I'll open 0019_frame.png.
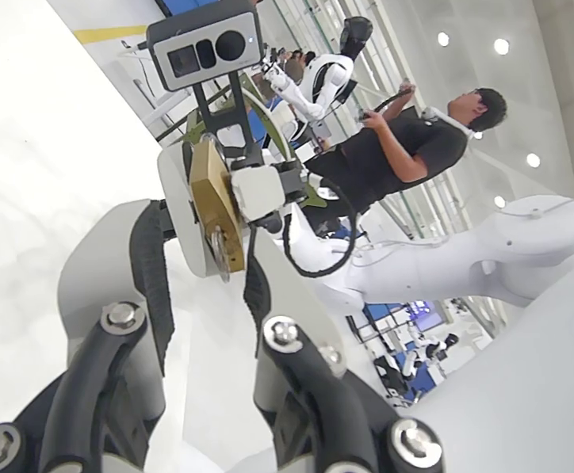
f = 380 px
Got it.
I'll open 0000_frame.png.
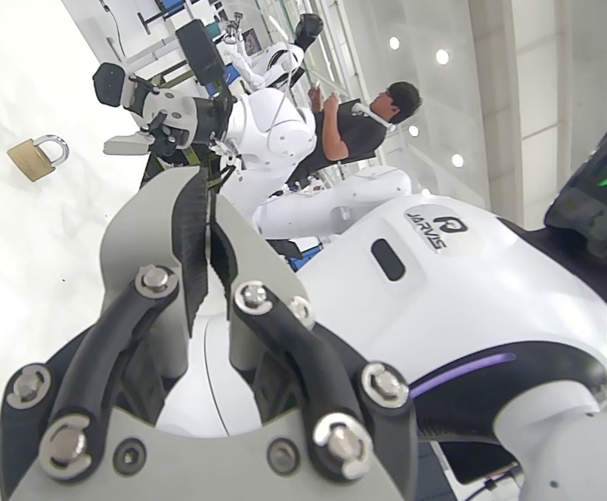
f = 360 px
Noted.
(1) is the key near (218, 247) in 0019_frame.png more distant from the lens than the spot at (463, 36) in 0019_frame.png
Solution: no
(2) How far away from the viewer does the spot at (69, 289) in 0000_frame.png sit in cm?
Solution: 37.4 centimetres
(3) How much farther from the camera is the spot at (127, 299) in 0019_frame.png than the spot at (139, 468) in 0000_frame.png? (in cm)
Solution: 3.2 centimetres
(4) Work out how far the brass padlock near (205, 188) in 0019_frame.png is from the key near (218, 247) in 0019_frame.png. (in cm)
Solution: 2.4 centimetres
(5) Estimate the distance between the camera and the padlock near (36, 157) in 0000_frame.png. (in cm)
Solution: 34.5 centimetres
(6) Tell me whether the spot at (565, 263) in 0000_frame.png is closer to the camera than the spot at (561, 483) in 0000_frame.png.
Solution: no
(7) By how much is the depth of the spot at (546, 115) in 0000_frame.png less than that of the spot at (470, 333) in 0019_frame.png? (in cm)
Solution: 75.0 centimetres
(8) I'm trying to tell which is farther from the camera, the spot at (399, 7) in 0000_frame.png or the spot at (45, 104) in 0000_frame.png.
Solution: the spot at (399, 7) in 0000_frame.png
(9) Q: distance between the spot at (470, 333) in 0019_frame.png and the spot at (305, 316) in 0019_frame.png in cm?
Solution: 564.8 centimetres
